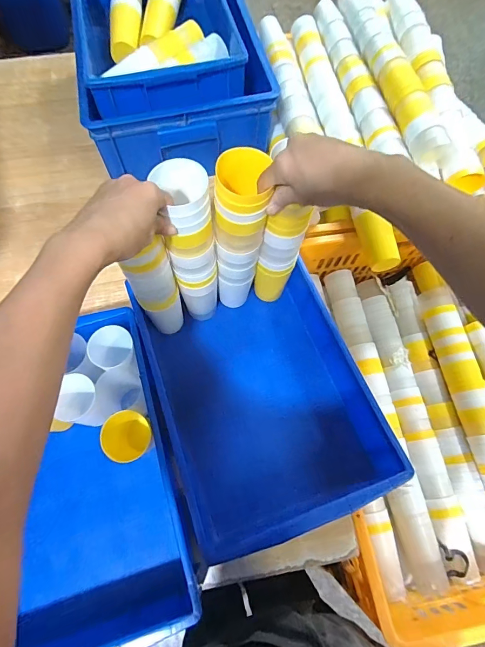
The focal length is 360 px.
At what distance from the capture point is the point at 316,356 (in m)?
0.613

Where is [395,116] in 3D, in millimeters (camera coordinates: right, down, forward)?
(290, -393, 696)

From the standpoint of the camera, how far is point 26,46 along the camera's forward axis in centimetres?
185.8

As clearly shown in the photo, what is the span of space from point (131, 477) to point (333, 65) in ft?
3.094

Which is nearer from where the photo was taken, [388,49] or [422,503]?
[422,503]

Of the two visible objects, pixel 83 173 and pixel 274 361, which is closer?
pixel 274 361

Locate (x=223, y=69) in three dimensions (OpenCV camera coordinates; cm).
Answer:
(-3.2, -43.1, 61.3)

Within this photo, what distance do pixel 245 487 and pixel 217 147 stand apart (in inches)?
23.73

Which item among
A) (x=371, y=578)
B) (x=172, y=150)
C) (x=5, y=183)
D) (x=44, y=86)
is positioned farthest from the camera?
(x=44, y=86)

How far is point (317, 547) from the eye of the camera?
52.1cm

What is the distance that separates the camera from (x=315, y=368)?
1.991 ft

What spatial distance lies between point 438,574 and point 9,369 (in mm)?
737

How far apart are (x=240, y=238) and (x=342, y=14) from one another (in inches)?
32.27

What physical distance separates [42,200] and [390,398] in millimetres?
812

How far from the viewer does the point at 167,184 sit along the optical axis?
1.391 feet

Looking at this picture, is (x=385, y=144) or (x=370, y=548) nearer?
(x=370, y=548)

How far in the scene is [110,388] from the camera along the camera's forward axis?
0.517 metres

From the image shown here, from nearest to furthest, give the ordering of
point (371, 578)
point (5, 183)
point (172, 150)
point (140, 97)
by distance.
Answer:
point (371, 578) → point (140, 97) → point (172, 150) → point (5, 183)

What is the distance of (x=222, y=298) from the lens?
64.6 cm

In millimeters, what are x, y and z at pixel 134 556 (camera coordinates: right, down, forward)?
(-153, 329, 506)

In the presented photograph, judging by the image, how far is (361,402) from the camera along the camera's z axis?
50.8 centimetres

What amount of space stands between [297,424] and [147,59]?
0.706 meters

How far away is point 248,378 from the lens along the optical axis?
24.13 inches
